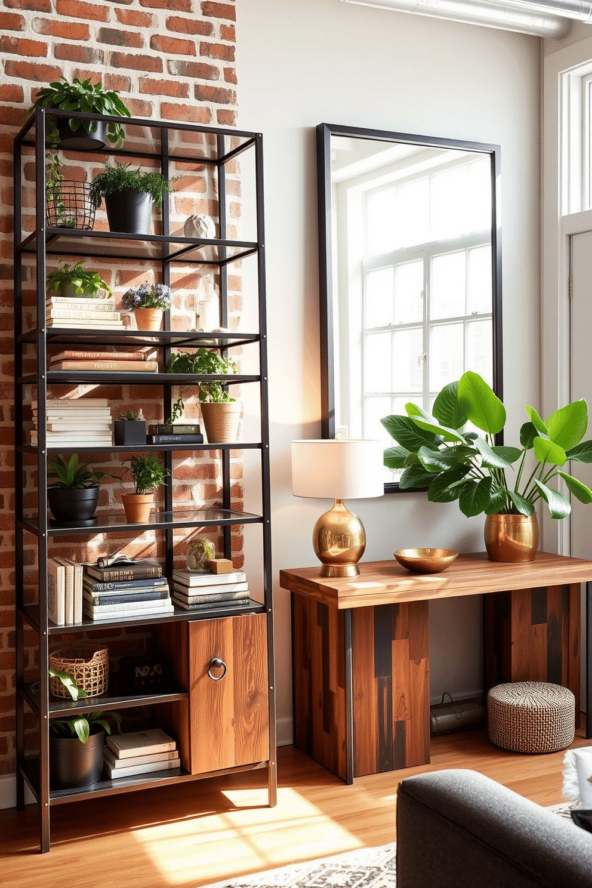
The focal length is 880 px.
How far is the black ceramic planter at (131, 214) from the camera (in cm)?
283.8
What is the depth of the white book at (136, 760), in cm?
289.6
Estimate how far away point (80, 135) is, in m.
2.795
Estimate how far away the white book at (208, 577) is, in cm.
296.3
